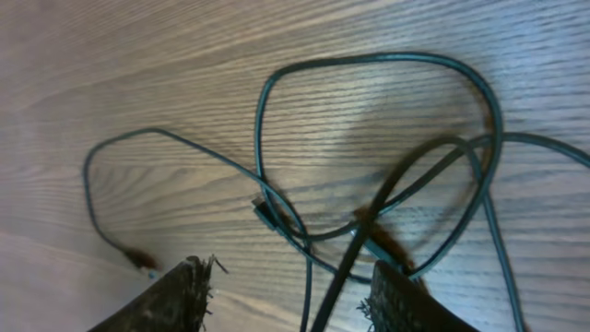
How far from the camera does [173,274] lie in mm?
77

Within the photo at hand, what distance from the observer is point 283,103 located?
210mm

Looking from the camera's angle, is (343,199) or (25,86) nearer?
(343,199)

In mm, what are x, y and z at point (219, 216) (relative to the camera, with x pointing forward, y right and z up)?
(263, -64, -45)

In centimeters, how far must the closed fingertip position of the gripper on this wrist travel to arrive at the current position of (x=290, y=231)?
13.6

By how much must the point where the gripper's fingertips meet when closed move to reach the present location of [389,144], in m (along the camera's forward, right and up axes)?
(0.088, 0.059, 0.047)

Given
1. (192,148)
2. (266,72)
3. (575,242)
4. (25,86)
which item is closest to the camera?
(575,242)

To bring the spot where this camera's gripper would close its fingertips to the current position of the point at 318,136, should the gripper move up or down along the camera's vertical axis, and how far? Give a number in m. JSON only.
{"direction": "up", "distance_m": 0.054}

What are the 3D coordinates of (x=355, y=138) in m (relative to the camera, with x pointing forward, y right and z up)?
(0.192, 0.040, 0.017)

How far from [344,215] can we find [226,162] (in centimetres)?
10.4

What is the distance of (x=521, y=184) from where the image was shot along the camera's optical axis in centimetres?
15.5

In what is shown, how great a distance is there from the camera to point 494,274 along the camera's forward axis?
17.0cm

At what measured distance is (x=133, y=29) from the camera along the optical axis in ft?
0.872

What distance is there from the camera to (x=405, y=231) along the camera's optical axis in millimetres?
189

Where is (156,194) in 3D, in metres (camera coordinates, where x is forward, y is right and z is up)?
(0.298, -0.136, -0.030)

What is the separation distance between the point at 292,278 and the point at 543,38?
8.52 inches

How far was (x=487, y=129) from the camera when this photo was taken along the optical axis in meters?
0.157

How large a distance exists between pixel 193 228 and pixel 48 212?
0.292 meters

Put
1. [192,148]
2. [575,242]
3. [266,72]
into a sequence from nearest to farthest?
1. [575,242]
2. [266,72]
3. [192,148]

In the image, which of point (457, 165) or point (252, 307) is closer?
point (457, 165)

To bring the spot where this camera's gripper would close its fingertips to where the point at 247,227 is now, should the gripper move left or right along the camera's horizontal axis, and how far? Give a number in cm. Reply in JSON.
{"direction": "left", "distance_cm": 3.8}

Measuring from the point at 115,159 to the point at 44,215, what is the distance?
221mm

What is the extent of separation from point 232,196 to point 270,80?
102mm

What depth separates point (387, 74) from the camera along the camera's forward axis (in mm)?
174

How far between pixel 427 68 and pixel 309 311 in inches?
7.71

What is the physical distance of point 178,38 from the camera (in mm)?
243
